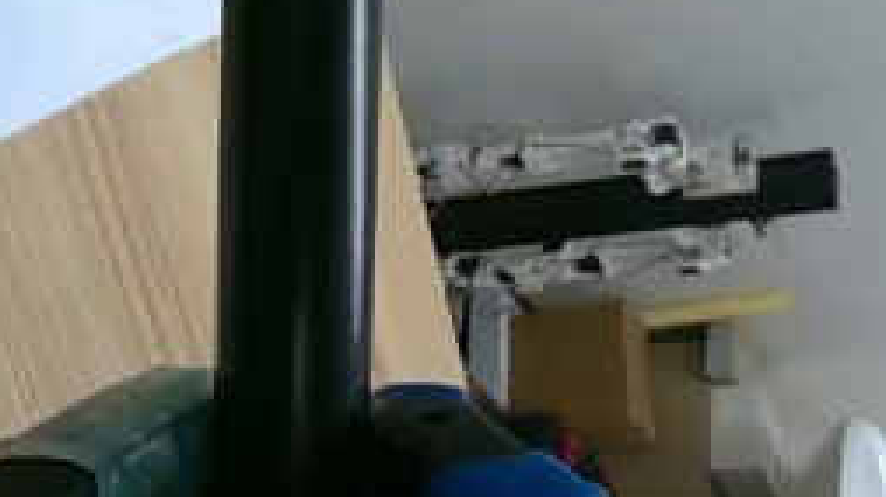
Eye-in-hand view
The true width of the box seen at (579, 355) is twenty-four centimetres.
